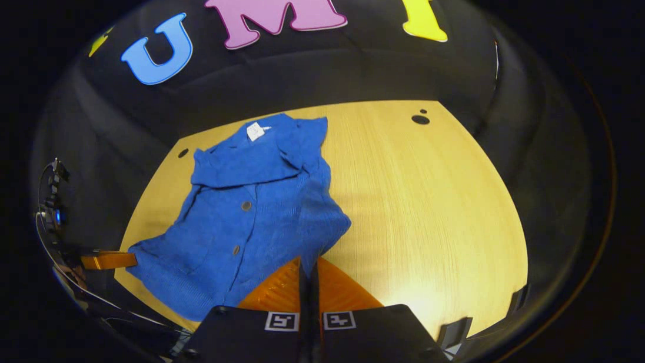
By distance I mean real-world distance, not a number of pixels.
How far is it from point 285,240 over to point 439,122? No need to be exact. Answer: The 3D distance between point 285,240 and point 439,122 comes to 55 centimeters.
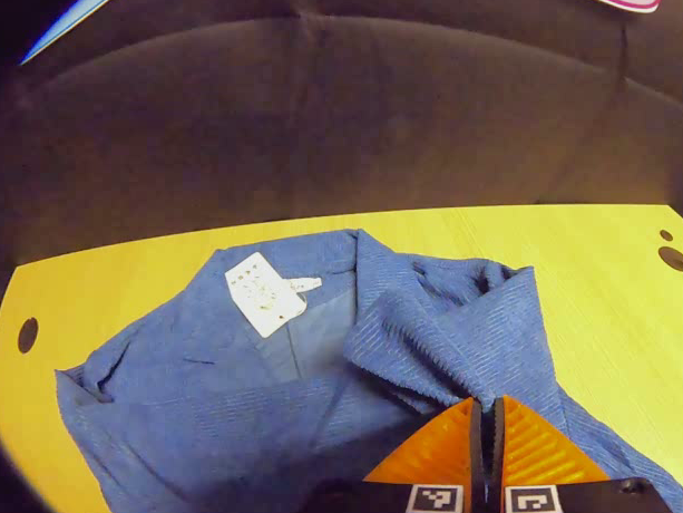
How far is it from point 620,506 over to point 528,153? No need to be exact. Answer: The 3D distance between point 620,506 and point 528,153 comes to 38 centimeters.
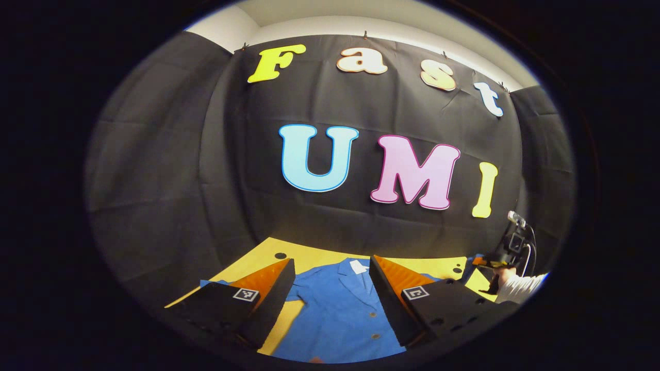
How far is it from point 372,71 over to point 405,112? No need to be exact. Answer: The 3D distance between point 372,71 and point 405,112 comes to 27 centimeters.
